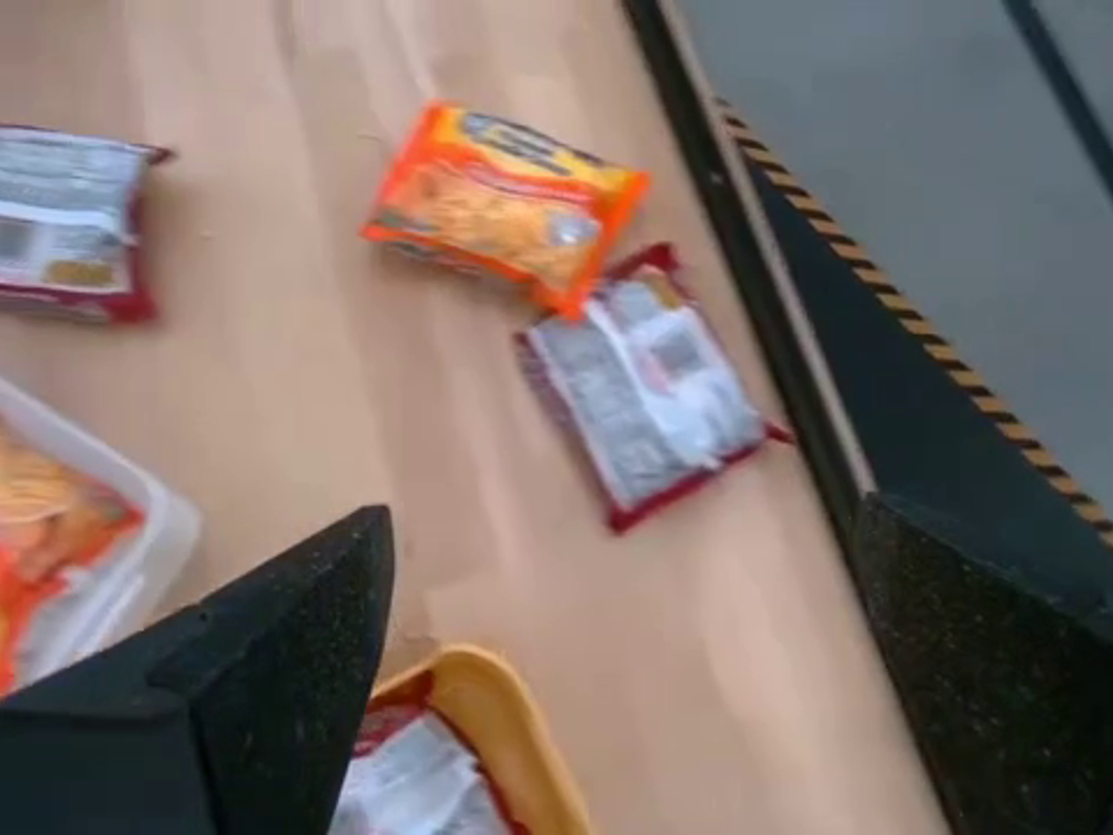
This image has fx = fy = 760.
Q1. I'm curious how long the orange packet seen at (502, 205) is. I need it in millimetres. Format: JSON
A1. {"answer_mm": 142}

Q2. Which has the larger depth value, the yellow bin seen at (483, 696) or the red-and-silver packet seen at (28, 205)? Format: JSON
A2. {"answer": "red-and-silver packet"}

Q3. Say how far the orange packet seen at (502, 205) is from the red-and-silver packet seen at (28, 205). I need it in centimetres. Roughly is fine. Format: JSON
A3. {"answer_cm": 27}

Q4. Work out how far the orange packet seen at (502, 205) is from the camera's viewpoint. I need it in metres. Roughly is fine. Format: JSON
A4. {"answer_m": 0.44}

